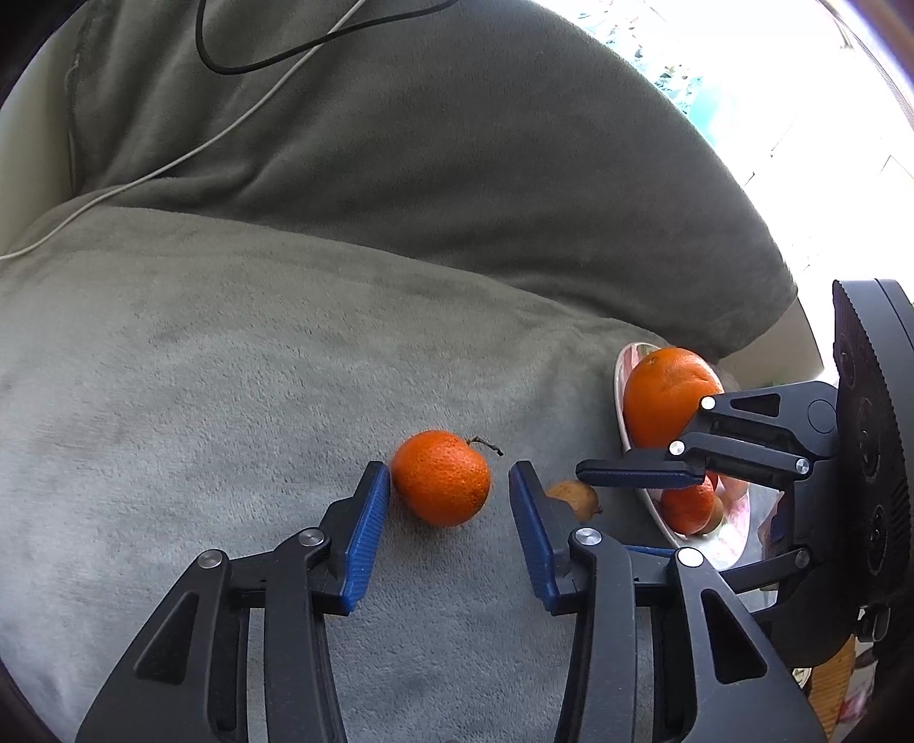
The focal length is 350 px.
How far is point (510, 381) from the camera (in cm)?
19.2
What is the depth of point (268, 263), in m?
0.161
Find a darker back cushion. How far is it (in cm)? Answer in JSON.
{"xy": [457, 200], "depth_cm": 22.0}
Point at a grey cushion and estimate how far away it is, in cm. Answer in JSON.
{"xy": [199, 372], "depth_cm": 11.7}
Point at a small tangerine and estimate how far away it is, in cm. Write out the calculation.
Pixel: (440, 476)
Edge pixels: (404, 441), (476, 513)
Span in the image = √((476 − 404)² + (513 − 441)²) = 102 px
Actual span ≈ 3.6 cm
Distance = focal length × actual span ÷ span in the image = 350 × 3.6 ÷ 102 = 12.4 cm
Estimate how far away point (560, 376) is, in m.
0.213
